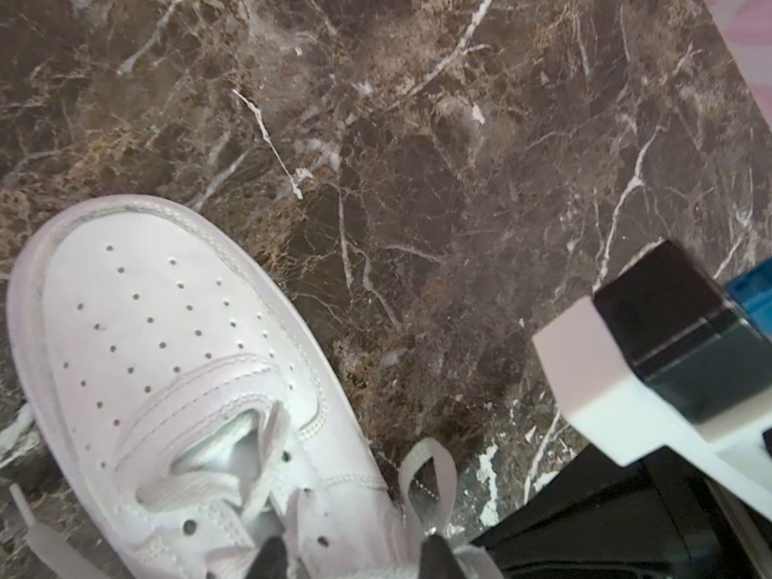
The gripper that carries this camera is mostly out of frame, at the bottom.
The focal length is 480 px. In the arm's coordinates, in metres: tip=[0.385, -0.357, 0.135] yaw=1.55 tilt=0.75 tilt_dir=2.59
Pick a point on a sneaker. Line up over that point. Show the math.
Sneaker: pixel (195, 420)
Where the gripper would land: (271, 504)
Gap right in the image ≈ -0.020 m
Gap up in the image ≈ 0.023 m
Image right, in the arm's axes = (cos(yaw), sin(yaw)) = (cos(1.55), sin(1.55)) = (0.021, 1.000)
Image up, in the arm's axes = (-sin(yaw), cos(yaw)) = (-1.000, 0.021)
Move = gap right * image right + gap up * image up = -0.020 * (0.021, 1.000) + 0.023 * (-1.000, 0.021) = (-0.023, -0.020) m
Target = tip + move = (0.385, -0.357) + (-0.023, -0.020) = (0.362, -0.377) m
Length of the move = sqrt((-0.023)^2 + (-0.020)^2) = 0.030 m
Already lined up (within 0.02 m)? 0.030 >= 0.02, so no
